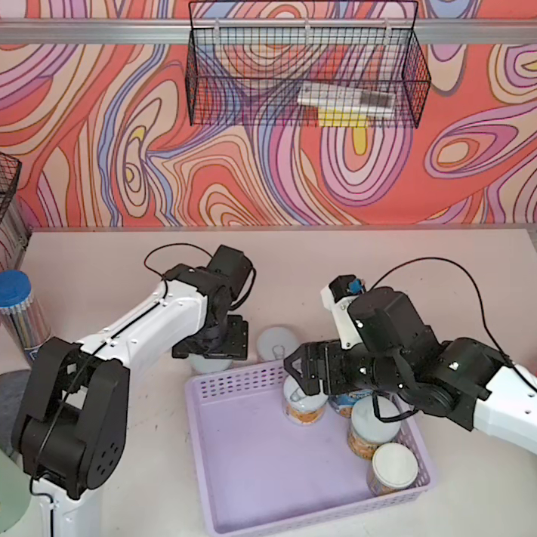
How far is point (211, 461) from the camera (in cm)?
89.7
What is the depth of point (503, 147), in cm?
111.2
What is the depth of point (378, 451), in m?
0.83
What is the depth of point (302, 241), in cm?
126.9
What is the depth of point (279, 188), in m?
1.19
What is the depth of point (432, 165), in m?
1.16
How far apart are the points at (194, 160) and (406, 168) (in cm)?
44.0
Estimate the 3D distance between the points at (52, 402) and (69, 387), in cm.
4.2
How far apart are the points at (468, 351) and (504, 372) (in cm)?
4.9
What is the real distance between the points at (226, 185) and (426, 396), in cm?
74.9
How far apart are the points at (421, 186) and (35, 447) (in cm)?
93.6
